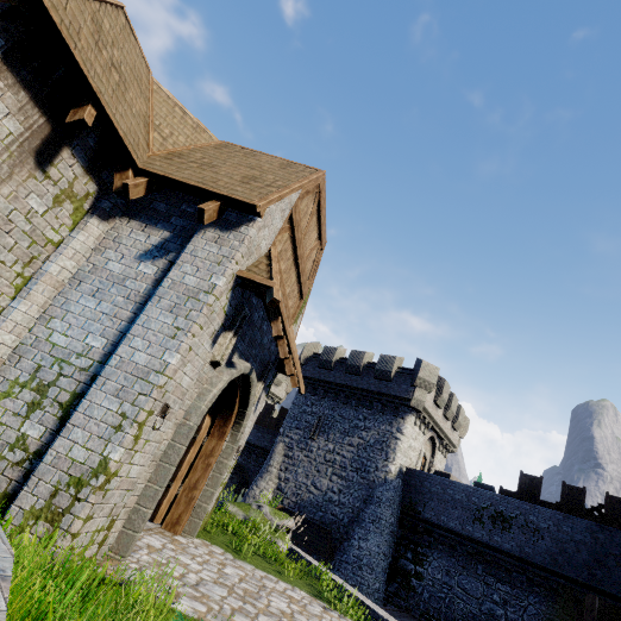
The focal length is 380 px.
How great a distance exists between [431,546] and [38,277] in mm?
23199

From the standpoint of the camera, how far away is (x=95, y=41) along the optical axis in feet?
21.5

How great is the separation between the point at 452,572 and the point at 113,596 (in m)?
21.8

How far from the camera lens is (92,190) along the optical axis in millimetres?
7300

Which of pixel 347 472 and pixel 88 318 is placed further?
pixel 347 472

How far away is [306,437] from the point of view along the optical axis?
27.8m

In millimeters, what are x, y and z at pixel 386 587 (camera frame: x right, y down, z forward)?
(4436, 16085, 21784)

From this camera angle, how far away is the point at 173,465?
6.71m

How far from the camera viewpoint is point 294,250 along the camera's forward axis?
1001 cm

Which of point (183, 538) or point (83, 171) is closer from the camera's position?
point (83, 171)

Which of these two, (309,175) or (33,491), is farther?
(309,175)

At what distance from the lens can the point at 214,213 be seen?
22.8 feet

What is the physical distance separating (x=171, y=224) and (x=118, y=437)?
12.9ft

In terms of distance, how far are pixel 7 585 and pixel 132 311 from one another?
431 cm

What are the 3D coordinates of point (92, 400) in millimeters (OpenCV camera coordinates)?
(-3194, 1326, 5805)

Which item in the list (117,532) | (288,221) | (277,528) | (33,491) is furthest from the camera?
(277,528)

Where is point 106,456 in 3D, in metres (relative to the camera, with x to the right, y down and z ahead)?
(-2.81, 2.02, 5.44)

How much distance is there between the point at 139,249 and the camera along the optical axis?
23.7ft

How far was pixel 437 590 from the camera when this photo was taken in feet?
65.7

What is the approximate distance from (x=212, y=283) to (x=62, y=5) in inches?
171

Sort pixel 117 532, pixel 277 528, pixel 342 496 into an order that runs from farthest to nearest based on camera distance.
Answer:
pixel 342 496, pixel 277 528, pixel 117 532

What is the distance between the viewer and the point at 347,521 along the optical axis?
906 inches

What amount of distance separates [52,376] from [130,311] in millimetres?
1484
